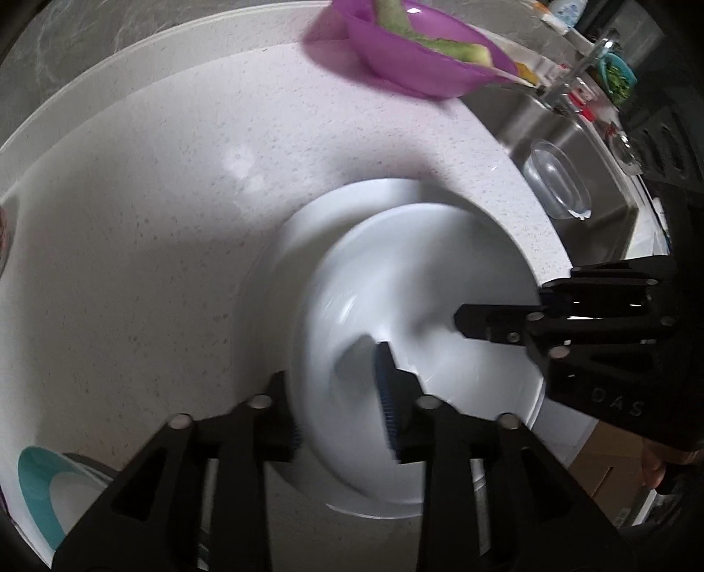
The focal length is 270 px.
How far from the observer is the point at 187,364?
4.55 inches

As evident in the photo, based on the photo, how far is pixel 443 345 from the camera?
0.457 ft

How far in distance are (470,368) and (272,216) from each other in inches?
5.53

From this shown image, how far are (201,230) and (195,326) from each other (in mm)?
54

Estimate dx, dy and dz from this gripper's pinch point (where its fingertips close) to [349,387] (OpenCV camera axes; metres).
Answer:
(0.002, 0.014, -0.010)

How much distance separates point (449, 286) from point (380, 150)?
12.0 centimetres

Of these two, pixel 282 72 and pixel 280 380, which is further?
pixel 282 72

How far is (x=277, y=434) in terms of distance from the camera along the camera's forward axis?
0.231ft

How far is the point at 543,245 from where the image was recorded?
20.7 centimetres

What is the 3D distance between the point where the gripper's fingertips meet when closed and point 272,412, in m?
0.058

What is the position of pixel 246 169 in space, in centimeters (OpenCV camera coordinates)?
(-6.3, -7.4, 15.5)

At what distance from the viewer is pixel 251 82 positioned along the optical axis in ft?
0.602

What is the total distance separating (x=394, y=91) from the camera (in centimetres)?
22.3

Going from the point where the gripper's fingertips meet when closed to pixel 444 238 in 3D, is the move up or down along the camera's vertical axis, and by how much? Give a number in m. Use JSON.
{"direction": "up", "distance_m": 0.055}

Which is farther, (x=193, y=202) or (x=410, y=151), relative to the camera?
(x=410, y=151)

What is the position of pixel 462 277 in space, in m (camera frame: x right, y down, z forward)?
(0.059, -0.003, 0.126)

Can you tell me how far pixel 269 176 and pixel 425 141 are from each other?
14.0cm

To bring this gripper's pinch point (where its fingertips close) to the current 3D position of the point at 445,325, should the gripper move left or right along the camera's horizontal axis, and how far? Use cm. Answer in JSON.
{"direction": "right", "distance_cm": 5.5}

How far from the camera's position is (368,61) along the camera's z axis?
0.179m

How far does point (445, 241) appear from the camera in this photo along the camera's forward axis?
117 millimetres

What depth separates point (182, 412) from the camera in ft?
0.352

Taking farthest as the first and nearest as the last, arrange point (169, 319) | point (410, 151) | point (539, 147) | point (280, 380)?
point (539, 147)
point (410, 151)
point (169, 319)
point (280, 380)

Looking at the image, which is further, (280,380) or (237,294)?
(237,294)

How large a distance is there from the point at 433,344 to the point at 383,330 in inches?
1.21

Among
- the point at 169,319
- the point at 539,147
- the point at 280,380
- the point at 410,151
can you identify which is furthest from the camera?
the point at 539,147

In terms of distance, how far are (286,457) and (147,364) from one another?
0.313ft

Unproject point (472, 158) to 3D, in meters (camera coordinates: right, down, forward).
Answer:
(0.122, -0.119, 0.217)
